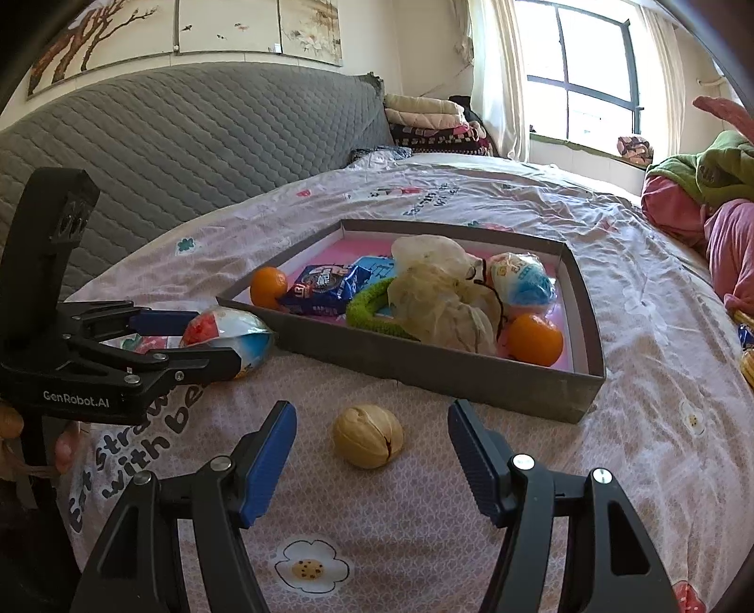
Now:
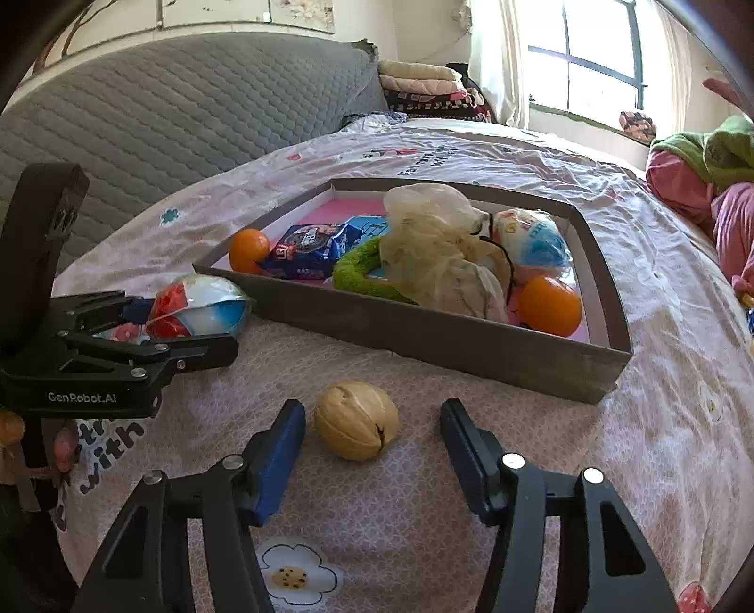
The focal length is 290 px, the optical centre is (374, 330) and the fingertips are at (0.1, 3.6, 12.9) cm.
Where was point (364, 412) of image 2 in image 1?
[375, 427]
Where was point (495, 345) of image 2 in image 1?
[485, 375]
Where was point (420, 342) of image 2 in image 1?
[421, 372]
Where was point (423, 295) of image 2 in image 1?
[424, 332]
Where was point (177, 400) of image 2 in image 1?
[205, 417]
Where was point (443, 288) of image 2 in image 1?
[441, 327]
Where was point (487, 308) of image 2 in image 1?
[478, 343]
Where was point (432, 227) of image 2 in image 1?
[432, 274]
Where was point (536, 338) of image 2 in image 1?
[520, 368]
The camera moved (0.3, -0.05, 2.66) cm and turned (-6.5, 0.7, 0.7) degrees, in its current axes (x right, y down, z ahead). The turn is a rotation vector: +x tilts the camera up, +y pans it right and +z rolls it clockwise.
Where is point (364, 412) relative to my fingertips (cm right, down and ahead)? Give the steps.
Match in image 1: (375, 427)
Lens distortion: too large to triangulate
Depth: about 10.2 cm
Right of the camera = (x - centre x) * depth / focal length = (364 - 374) * 10.2 / 290 = -0.4 cm
Down from the camera = (y - centre y) * depth / focal length = (412 - 330) * 10.2 / 290 = 2.9 cm
From the fingertips = (right, down, depth) - fingertips = (-0.4, 2.9, 10.2) - (0.1, 3.6, 12.9) = (-0.5, -0.7, -2.7) cm
Between the fingers? maybe
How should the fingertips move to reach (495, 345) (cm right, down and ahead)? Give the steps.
Match in image 1: (485, 375)
Lens distortion: small
Corrected for the turn = (485, 375) rotated by (6.5, -0.7, -0.7) degrees = (480, 340)
Parallax in x = 480 - 495 = -15 px
Pixels from centre = 480 - 374 = 106 px
Depth = (focal length * move right - pixels from centre * move ahead) / parallax = (290 * 0.3 - 106 * 2.66) / (-15) = (87 - 281.96) / (-15) = -194.96 / (-15) = 13.0 cm
Right of the camera: about 5.8 cm
Down from the camera: about 0.7 cm
From the fingertips = (right, down, depth) - fingertips = (5.8, 0.7, 13.0) - (0.1, 3.6, 12.9) = (5.7, -2.9, 0.1) cm
Between the fingers? no
